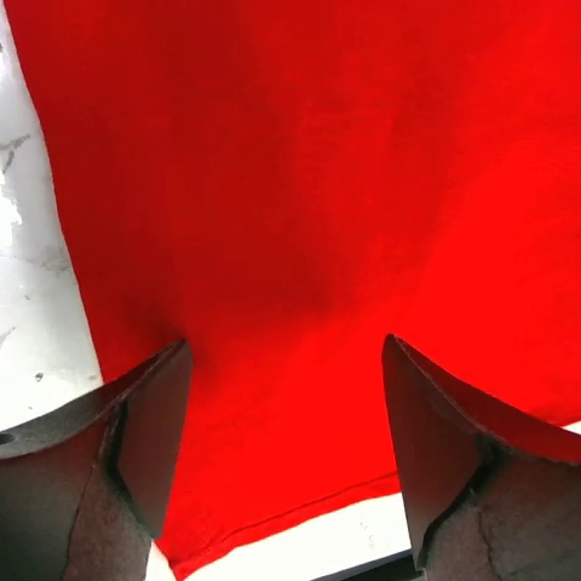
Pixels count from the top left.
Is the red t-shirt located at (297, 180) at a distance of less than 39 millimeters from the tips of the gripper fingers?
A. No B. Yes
A

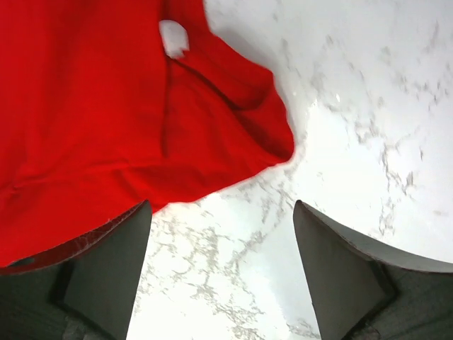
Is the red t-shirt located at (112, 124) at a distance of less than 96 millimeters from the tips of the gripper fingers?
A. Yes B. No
B

